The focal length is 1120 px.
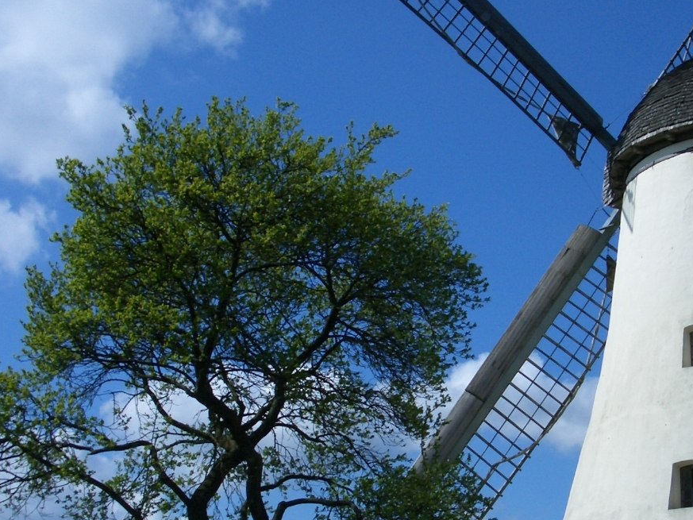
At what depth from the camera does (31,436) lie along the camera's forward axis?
1507cm

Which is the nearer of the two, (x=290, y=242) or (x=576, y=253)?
(x=290, y=242)

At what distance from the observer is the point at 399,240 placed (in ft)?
56.1

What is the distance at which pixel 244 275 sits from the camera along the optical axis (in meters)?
16.4

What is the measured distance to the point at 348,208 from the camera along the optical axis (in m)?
16.6

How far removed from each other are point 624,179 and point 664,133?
1966 millimetres

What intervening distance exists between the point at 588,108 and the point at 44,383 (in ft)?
43.7

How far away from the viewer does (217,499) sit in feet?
53.6

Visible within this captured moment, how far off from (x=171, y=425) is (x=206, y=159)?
151 inches

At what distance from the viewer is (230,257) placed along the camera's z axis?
53.5ft

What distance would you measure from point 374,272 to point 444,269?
141cm

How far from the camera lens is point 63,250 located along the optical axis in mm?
16297

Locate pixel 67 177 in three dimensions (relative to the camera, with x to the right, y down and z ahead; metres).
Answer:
(-3.90, -1.15, 16.21)

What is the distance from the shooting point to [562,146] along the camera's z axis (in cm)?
2368

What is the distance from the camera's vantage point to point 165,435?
1608cm

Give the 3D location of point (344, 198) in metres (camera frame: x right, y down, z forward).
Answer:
(-0.02, -0.90, 16.59)

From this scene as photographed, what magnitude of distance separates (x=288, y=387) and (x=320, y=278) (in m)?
1.83

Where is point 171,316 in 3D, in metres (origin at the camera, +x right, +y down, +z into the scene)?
(-2.30, 0.75, 14.97)

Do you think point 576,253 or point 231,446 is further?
point 576,253

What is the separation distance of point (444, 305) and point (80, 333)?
5.51 m
